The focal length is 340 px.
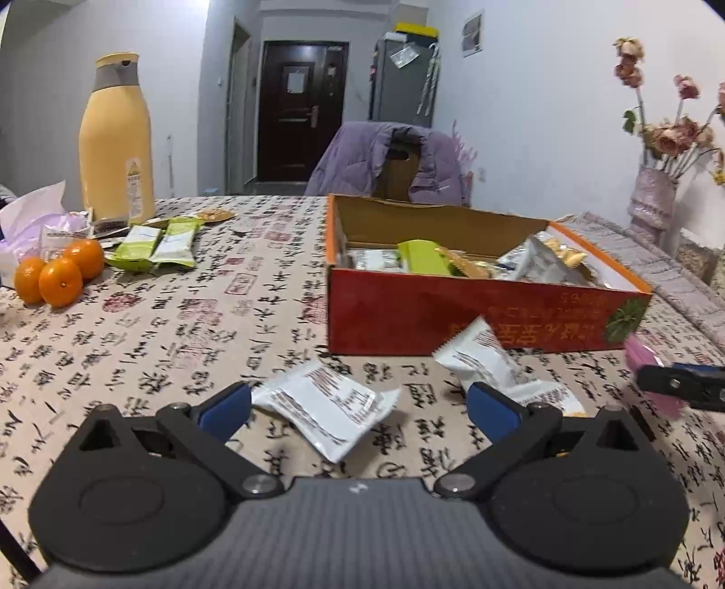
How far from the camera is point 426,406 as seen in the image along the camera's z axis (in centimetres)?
21.0

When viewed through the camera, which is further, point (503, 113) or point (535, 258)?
point (503, 113)

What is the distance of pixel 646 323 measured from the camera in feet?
1.118

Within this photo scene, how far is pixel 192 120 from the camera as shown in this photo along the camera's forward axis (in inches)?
83.74

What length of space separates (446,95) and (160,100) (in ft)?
7.603

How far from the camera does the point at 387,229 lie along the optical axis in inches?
16.99

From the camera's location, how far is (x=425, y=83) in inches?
100.95

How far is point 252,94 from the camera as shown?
12.001ft

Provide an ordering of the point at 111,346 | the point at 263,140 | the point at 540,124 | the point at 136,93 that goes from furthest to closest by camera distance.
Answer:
the point at 263,140 > the point at 540,124 > the point at 136,93 > the point at 111,346

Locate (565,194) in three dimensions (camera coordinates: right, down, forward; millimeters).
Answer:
(829, -434, 1134)

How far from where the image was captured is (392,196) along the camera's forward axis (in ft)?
4.051

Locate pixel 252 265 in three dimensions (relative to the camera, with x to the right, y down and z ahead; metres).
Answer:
(-0.122, -0.041, 0.370)

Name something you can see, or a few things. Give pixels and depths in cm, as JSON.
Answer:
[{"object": "yellow bottle", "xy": [116, 145], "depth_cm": 38.5}, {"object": "white snack packet", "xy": [326, 408], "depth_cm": 18.7}, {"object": "purple jacket", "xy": [353, 160], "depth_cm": 115.3}, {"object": "pink packet", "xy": [639, 354], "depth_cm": 17.7}]

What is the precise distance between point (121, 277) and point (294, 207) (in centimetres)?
35.8

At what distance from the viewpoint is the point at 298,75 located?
3.780 meters

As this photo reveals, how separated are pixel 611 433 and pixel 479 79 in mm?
2374

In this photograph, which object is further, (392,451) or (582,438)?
(392,451)

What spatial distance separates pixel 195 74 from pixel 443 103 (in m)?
2.023
